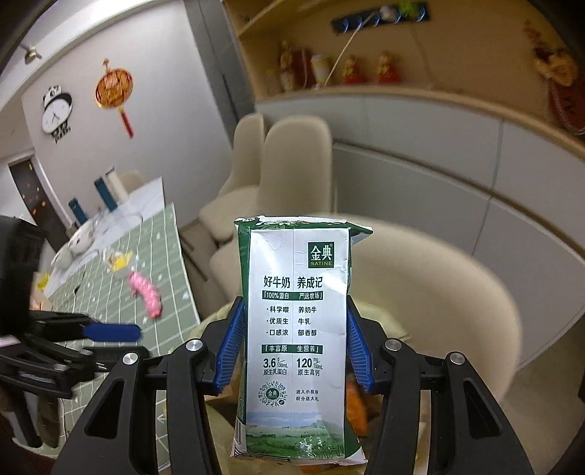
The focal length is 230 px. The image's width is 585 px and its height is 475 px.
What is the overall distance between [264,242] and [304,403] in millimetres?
84

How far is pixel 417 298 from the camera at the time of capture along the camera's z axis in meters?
0.176

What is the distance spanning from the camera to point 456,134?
38.1cm

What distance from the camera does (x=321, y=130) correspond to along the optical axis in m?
0.632

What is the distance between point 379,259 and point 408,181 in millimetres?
521

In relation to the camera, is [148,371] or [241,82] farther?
[241,82]

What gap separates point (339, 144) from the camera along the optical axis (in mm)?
778

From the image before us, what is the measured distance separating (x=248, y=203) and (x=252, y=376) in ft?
4.006

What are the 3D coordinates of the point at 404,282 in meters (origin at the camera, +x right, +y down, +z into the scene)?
(0.101, 0.033, 0.184)

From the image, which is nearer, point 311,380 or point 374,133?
point 311,380

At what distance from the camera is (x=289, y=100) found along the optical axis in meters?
0.866

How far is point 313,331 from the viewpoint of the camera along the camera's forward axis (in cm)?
9.9

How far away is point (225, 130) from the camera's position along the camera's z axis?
189.1cm

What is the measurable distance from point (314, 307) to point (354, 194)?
82.3cm

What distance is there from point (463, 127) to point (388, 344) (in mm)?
547

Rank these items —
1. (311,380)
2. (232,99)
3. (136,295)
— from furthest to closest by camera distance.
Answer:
(232,99), (136,295), (311,380)

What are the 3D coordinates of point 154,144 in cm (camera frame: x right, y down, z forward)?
(-124.4, -90.6, 160.3)

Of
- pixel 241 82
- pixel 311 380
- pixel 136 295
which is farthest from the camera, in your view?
pixel 241 82

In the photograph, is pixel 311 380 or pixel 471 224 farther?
pixel 471 224

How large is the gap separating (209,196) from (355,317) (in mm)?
2302

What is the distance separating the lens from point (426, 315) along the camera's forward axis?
0.170m

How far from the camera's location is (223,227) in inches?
44.87

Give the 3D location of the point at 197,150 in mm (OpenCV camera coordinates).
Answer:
(-893, -891, 1860)
